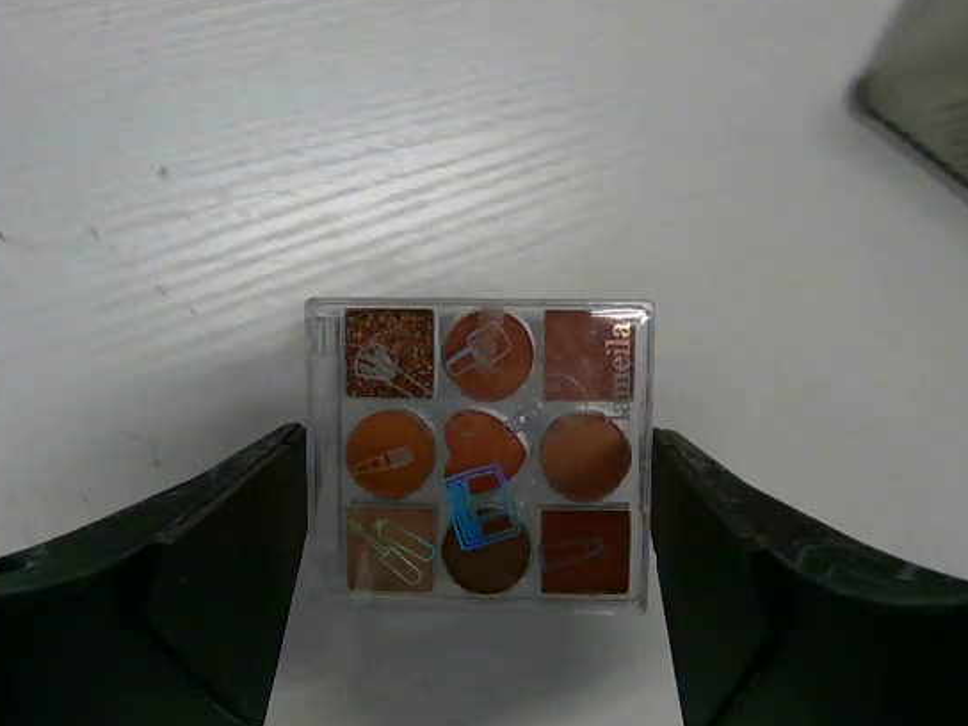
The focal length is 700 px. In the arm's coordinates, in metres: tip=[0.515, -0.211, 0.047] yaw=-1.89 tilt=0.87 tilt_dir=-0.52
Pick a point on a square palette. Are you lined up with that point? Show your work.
Square palette: pixel (481, 401)
Spot straight below the gripper: (479, 444)
Gap right in the picture ≈ -0.003 m
Gap up in the picture ≈ 0.011 m
Picture right, in the arm's axes = (cos(yaw), sin(yaw)) = (cos(-1.89), sin(-1.89)) = (-0.314, -0.949)
Picture up, in the arm's axes = (-sin(yaw), cos(yaw)) = (0.949, -0.314)
Move = gap right · picture right + gap up · picture up = -0.003 · (-0.314, -0.949) + 0.011 · (0.949, -0.314) = (0.011, -0.001) m
New position = tip + move = (0.515, -0.211) + (0.011, -0.001) = (0.526, -0.212) m
Distance to move = √(0.011² + (-0.001)²) = 0.011 m
Lined up (within 0.02 m)? 0.011 < 0.02, so yes
